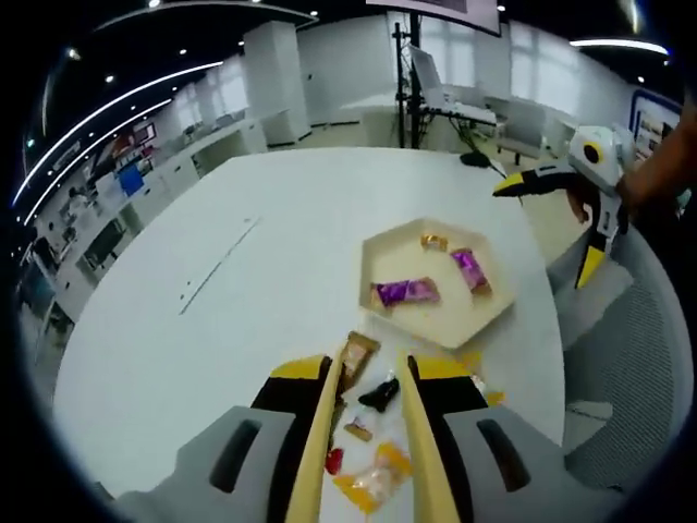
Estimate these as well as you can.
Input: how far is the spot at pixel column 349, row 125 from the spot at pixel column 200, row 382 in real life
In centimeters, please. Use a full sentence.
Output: The actual distance between the spot at pixel column 200, row 382 and the spot at pixel column 349, row 125 is close to 496.9 cm.
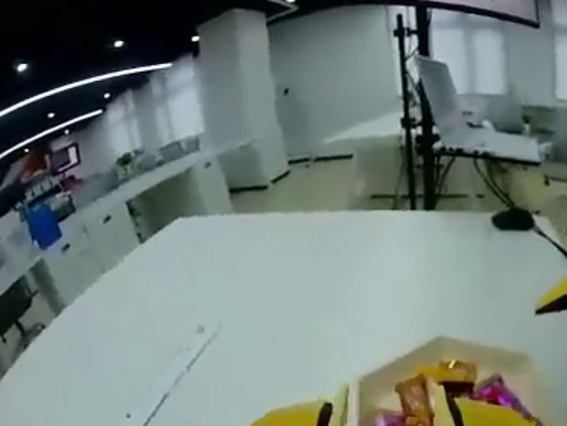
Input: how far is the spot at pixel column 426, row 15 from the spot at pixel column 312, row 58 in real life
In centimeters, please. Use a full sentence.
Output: The actual distance between the spot at pixel column 312, row 58 and the spot at pixel column 426, row 15 is close to 405.0 cm.
